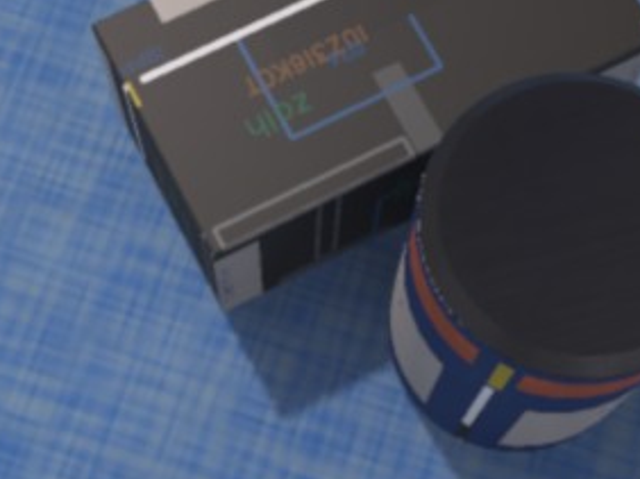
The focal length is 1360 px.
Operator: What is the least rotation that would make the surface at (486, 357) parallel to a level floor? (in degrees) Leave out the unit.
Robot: 89
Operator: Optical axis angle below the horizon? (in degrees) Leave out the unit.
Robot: 72
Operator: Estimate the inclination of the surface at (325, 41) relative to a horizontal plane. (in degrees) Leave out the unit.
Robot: 0
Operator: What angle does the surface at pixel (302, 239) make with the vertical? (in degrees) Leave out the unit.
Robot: 0
